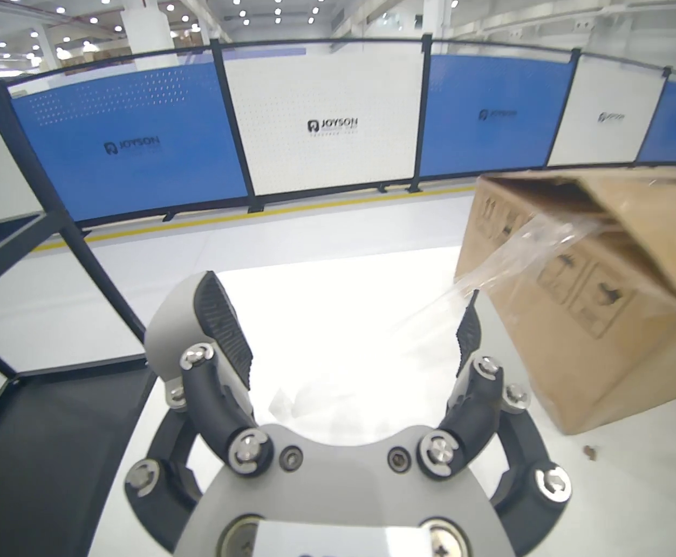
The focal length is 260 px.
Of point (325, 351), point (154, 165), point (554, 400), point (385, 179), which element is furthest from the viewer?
point (385, 179)

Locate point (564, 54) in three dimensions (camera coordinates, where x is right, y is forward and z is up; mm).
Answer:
(1952, 1927, 1954)

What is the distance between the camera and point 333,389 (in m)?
0.277

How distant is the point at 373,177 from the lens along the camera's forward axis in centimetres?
227.3

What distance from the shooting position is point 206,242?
71.52 inches

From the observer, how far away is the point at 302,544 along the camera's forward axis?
0.160 feet

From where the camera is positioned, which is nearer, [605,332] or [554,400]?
[605,332]

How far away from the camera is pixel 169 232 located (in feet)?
6.486

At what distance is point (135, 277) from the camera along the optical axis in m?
1.513

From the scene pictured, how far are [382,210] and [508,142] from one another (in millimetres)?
1437

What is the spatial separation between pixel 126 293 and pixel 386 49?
2320mm

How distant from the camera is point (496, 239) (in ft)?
0.907

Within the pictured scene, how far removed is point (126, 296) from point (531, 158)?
3.465 metres

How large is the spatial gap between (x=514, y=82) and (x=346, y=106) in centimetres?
146.9

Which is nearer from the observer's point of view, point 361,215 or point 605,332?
point 605,332

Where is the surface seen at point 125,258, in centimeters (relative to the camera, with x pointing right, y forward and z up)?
(-141.8, 169.5, 13.3)

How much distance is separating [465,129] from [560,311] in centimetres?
255.1

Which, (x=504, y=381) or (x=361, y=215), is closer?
(x=504, y=381)

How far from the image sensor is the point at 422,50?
179.5 centimetres

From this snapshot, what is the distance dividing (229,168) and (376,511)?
2315 millimetres

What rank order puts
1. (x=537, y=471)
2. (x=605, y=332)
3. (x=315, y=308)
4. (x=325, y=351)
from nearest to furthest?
(x=537, y=471) → (x=605, y=332) → (x=325, y=351) → (x=315, y=308)

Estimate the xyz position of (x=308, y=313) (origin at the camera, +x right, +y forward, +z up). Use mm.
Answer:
(-41, 367, -50)

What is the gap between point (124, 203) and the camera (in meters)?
1.962
